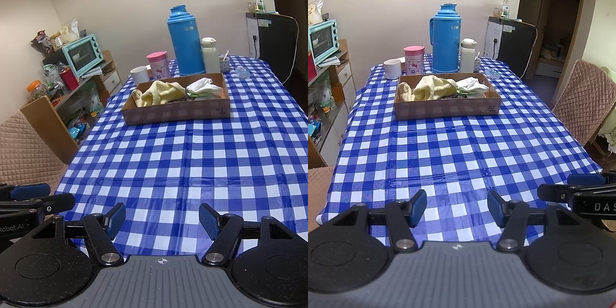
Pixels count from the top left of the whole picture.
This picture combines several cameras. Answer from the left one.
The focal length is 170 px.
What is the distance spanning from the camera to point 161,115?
54.1 centimetres

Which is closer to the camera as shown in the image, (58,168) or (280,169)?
(280,169)

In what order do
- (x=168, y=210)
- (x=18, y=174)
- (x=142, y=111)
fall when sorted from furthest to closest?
1. (x=18, y=174)
2. (x=142, y=111)
3. (x=168, y=210)

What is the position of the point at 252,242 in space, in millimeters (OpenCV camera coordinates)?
(155, 138, 222)

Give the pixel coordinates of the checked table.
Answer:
(210, 161)

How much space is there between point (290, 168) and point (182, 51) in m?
0.63

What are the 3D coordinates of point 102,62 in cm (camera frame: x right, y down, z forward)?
(-48.5, -85.6, 145.7)

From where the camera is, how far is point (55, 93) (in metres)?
1.09

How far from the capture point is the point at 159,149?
476 mm

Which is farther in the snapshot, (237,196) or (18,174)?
(18,174)

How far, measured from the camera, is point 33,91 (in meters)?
0.98

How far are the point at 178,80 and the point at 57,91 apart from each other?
36.41 inches

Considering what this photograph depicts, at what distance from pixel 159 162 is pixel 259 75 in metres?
0.64

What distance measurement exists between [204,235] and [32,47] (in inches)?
66.08

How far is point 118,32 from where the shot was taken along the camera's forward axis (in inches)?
50.67

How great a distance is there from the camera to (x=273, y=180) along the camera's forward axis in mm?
312

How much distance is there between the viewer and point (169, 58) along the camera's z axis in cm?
139.8

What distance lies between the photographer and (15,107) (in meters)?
0.97
